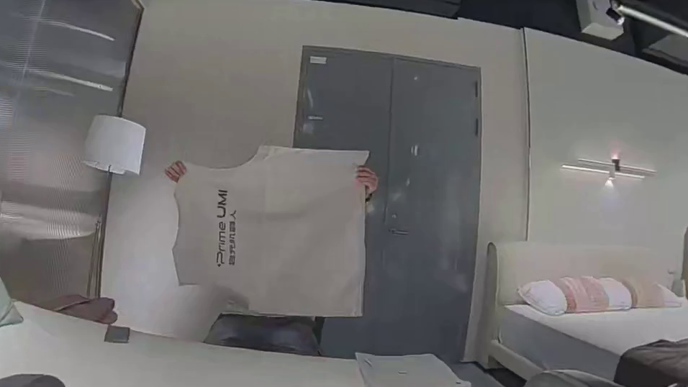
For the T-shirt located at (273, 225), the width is 2 feet.
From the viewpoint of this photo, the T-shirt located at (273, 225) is 5 feet away.
